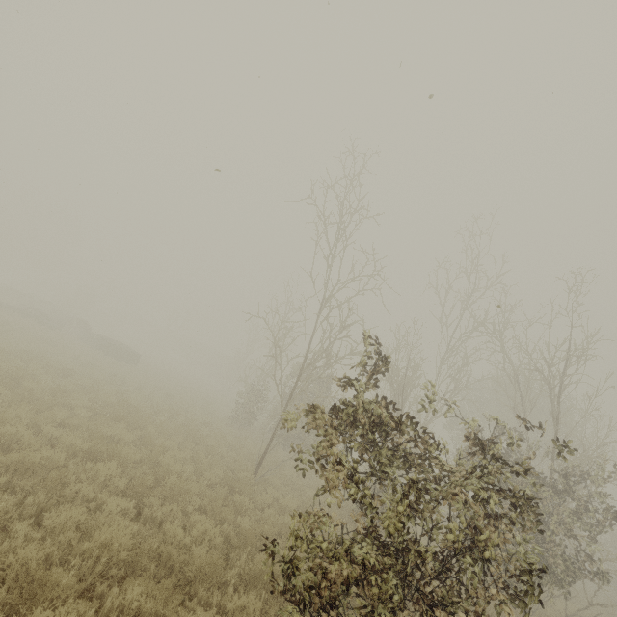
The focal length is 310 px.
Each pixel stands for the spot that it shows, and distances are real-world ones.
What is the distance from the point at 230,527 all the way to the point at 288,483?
6.48m

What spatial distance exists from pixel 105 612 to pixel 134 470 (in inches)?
173

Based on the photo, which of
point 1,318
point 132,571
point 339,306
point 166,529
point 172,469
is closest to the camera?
point 132,571

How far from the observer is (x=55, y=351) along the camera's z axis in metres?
17.7

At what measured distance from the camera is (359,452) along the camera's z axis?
5062 mm

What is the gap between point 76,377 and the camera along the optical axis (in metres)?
14.7

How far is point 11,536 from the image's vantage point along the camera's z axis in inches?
179

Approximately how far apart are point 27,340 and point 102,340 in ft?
32.2

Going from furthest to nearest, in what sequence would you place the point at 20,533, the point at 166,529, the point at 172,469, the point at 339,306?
the point at 339,306 > the point at 172,469 > the point at 166,529 > the point at 20,533

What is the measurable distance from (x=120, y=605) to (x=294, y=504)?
688 cm

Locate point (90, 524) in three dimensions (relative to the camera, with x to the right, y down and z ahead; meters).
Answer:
(-3.76, 3.73, 5.32)

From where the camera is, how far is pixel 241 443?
1612cm

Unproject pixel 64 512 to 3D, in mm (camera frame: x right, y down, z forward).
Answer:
(-3967, 3310, 5008)

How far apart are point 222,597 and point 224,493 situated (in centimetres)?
345

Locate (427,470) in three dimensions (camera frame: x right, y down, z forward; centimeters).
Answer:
(198, 271, 514)

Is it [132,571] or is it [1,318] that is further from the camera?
[1,318]

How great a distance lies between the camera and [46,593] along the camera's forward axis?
3.60 metres

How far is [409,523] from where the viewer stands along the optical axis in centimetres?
1594

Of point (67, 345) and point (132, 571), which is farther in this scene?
point (67, 345)

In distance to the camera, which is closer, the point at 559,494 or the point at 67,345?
the point at 559,494

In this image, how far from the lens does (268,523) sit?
8.27 m
